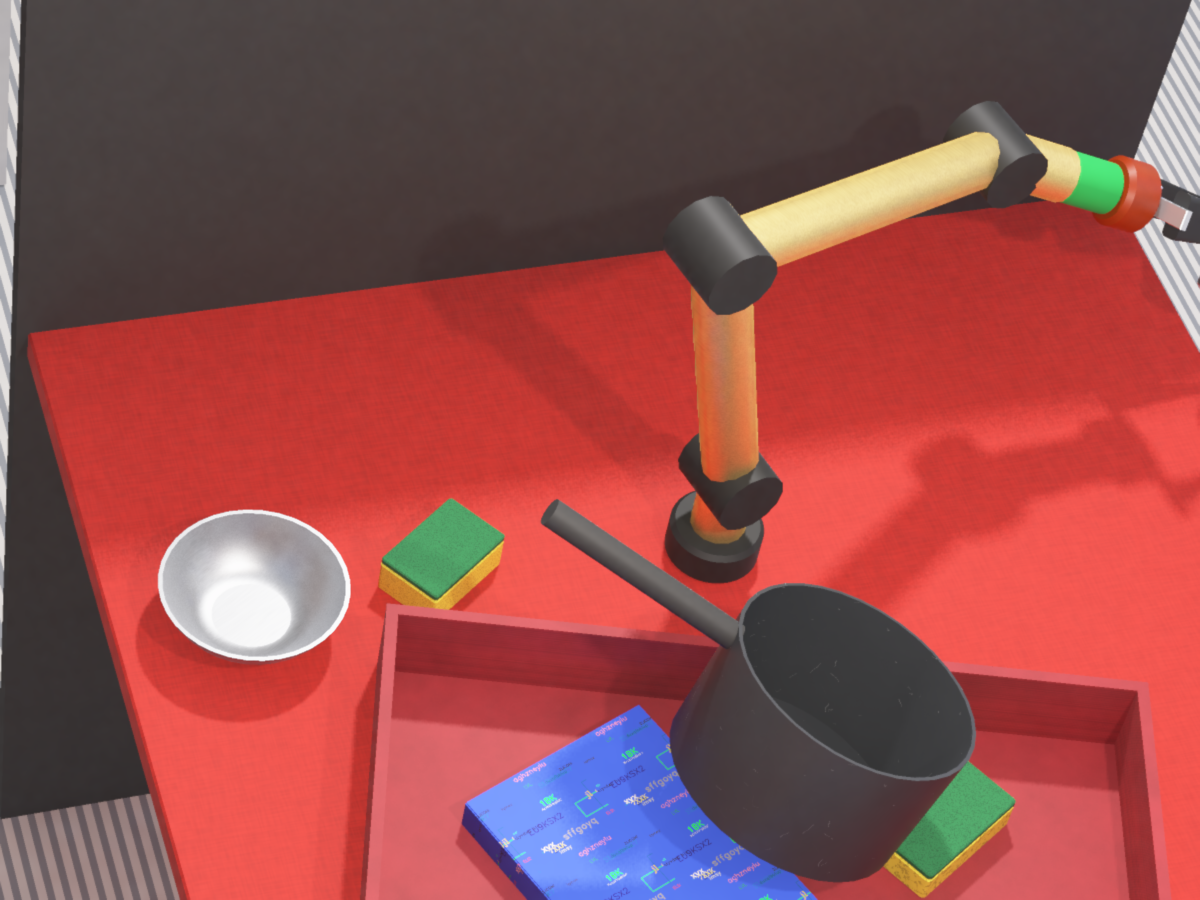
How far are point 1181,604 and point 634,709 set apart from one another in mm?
500

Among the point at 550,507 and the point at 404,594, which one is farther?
the point at 404,594

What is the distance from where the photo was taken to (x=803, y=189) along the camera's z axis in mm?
3102

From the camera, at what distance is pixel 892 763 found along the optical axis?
8.873 feet

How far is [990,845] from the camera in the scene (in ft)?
8.967

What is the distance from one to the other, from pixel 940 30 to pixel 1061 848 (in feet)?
2.351

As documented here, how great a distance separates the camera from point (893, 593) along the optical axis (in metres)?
2.889

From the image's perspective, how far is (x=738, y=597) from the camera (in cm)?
286.2

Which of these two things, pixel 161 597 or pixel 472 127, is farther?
pixel 472 127

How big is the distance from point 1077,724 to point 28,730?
3.553 ft

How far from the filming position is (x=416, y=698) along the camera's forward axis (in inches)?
108.06

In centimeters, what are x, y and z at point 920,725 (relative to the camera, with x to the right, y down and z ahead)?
(24.4, 20.9, 268.3)

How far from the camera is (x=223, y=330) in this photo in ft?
9.744

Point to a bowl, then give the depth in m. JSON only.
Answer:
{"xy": [254, 586], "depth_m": 2.792}

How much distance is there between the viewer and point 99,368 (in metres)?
2.922

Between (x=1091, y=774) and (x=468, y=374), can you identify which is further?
(x=468, y=374)

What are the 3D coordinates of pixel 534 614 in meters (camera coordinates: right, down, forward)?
(-0.052, 0.131, 2.820)

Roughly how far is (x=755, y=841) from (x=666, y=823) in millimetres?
115
